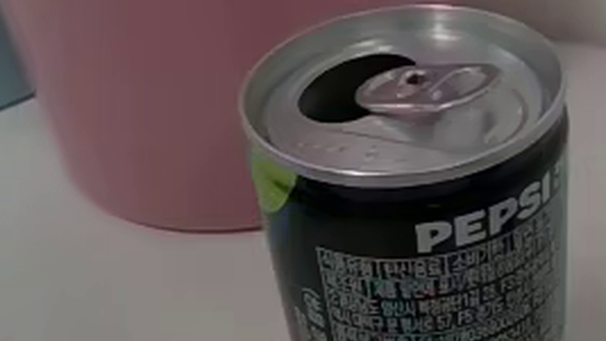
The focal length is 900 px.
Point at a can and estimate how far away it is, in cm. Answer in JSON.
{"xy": [414, 205], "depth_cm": 12.7}
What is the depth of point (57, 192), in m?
0.307
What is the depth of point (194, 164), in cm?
26.5
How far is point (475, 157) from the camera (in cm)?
12.8
